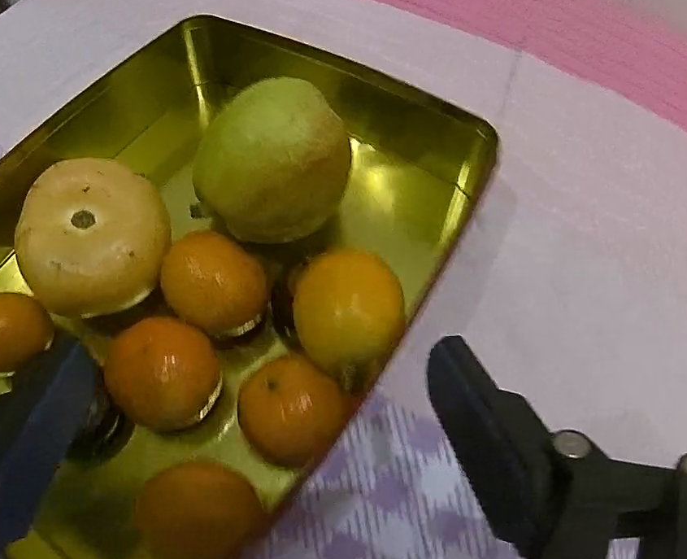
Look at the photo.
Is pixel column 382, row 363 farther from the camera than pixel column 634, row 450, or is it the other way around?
pixel column 634, row 450
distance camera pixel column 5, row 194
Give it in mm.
185 mm
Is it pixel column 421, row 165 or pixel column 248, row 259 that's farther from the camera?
pixel column 421, row 165
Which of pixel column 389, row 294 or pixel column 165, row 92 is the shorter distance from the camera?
pixel column 389, row 294
